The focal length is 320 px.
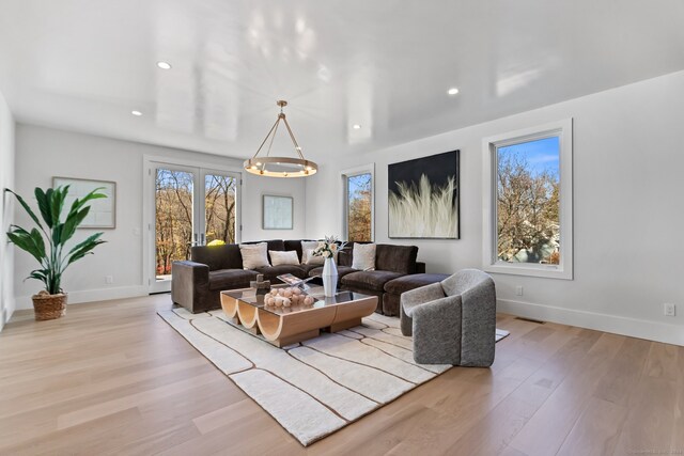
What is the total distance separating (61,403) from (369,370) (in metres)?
2.03

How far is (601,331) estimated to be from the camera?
3.36 meters

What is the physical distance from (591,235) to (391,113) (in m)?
2.66

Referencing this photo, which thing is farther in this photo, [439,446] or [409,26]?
[409,26]

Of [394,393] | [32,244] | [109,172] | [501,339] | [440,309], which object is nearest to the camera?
[394,393]

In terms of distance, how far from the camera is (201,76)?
303 centimetres

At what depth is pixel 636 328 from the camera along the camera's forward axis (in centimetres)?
317

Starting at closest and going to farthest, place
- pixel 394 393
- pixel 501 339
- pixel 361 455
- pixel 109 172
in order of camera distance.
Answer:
pixel 361 455 → pixel 394 393 → pixel 501 339 → pixel 109 172

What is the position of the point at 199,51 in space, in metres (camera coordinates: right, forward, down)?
(-1.18, 2.62, -1.46)

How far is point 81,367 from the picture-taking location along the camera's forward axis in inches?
99.0

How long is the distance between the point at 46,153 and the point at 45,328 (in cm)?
260

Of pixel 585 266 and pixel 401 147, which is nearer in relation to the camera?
pixel 585 266

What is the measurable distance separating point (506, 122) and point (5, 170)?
20.2 feet

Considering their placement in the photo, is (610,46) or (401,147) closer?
(610,46)

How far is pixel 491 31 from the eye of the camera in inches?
93.6

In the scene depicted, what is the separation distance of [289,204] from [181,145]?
8.12 ft

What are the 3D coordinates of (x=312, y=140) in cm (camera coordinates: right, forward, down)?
(-48, 519, -144)

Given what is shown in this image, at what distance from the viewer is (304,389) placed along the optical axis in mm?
2127

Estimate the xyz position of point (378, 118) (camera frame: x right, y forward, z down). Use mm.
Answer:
(483, 4145, -1442)

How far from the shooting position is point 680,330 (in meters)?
2.95

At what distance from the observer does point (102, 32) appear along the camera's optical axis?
2377 mm

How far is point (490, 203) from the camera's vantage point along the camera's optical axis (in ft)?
14.1

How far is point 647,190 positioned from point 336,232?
15.3 ft
